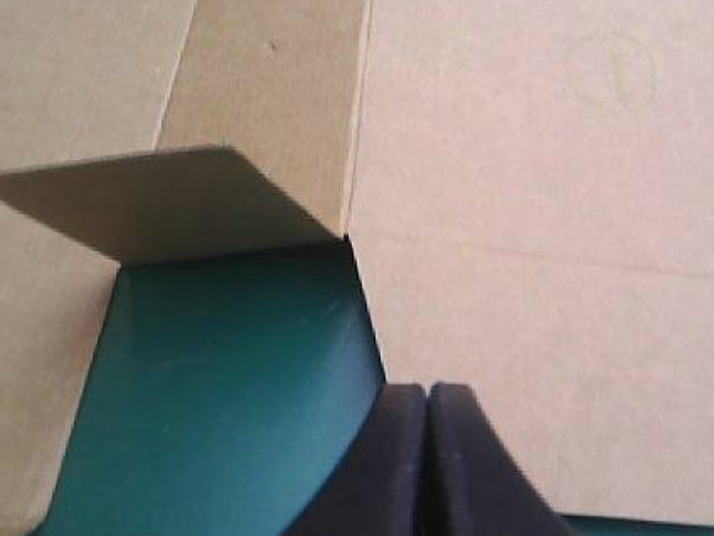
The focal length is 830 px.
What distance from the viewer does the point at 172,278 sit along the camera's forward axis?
35.8 cm

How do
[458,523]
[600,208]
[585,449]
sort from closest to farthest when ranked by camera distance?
1. [458,523]
2. [585,449]
3. [600,208]

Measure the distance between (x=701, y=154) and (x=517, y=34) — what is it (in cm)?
11.1

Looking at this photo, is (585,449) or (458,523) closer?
(458,523)

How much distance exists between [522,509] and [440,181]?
28.9 cm

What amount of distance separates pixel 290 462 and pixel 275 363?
4.0 cm

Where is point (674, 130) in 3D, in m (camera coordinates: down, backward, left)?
(-0.065, -0.381, -0.149)

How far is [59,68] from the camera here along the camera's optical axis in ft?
1.401

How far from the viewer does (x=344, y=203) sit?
0.347 meters

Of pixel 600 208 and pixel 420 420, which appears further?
pixel 600 208

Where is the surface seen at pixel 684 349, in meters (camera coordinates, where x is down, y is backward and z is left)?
(0.032, -0.321, -0.128)

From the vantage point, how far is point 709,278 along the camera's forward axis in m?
0.338

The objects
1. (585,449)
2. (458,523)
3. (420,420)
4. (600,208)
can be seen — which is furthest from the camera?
(600,208)

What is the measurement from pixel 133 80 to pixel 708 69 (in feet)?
0.938

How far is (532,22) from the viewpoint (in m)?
0.423

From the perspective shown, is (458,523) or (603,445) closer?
(458,523)

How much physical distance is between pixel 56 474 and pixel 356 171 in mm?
166

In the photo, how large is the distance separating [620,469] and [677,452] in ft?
0.075

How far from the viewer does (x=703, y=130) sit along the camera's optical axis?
381 mm

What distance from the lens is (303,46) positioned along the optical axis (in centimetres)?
40.5

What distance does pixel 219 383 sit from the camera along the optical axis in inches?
13.02

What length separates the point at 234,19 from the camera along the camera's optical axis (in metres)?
0.431

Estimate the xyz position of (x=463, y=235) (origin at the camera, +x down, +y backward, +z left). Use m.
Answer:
(-0.014, -0.352, -0.046)
